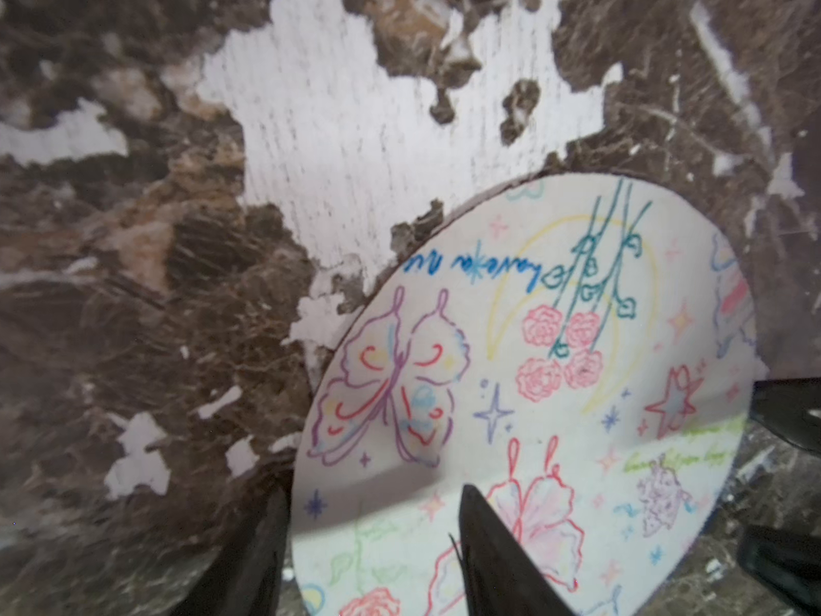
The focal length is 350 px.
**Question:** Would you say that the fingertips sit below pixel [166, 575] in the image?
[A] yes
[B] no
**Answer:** B

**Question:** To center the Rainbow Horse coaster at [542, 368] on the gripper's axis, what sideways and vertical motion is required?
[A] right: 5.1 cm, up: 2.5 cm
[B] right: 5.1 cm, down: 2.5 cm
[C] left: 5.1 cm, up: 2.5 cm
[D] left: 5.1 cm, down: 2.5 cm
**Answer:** A

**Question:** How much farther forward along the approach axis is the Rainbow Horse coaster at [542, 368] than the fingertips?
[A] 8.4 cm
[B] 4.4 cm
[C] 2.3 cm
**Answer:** C

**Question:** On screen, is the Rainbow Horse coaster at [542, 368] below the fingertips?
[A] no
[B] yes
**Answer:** A

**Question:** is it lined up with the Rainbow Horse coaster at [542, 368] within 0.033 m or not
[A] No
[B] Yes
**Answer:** A

